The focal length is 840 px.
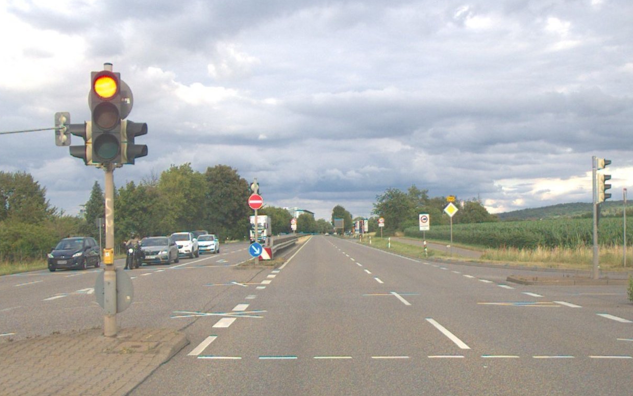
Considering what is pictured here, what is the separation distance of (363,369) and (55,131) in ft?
97.9

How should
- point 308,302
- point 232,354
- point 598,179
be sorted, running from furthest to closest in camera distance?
1. point 598,179
2. point 308,302
3. point 232,354

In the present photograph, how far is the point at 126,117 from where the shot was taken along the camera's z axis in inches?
453

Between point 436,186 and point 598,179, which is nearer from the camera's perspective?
point 598,179

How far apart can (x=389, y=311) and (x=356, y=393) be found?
8491mm

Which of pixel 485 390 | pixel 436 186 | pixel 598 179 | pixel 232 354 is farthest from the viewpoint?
pixel 436 186

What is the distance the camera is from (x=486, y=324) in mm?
14266

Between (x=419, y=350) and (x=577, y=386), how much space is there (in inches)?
113

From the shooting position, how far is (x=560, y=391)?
8.02m

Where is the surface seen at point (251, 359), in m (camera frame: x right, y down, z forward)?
(-0.78, 1.86, 10.11)

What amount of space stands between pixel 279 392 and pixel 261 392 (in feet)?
0.58

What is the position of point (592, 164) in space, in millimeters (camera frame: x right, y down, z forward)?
(8692, -1002, 26385)

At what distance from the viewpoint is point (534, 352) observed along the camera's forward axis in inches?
425

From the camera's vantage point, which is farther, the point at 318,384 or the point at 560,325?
the point at 560,325

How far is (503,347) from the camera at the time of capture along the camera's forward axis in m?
11.2

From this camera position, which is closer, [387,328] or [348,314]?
[387,328]

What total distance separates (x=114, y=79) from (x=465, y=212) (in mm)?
37027

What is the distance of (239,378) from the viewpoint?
29.1ft

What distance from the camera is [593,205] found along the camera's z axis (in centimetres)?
2614

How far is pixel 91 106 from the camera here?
1138cm

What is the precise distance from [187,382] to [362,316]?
7191mm

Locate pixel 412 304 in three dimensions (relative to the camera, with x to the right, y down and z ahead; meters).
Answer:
(2.10, 2.22, 18.36)

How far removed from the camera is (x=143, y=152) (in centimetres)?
1118
